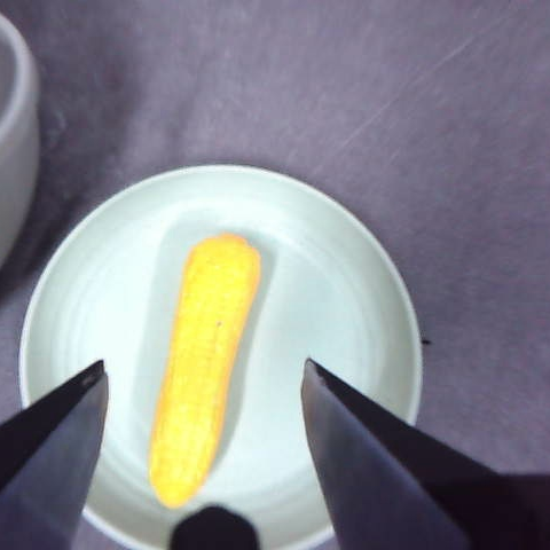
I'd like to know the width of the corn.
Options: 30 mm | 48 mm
30 mm
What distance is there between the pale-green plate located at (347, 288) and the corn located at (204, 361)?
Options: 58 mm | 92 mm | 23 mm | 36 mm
92 mm
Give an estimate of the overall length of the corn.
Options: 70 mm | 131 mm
131 mm
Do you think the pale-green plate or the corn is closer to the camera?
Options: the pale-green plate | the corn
the corn
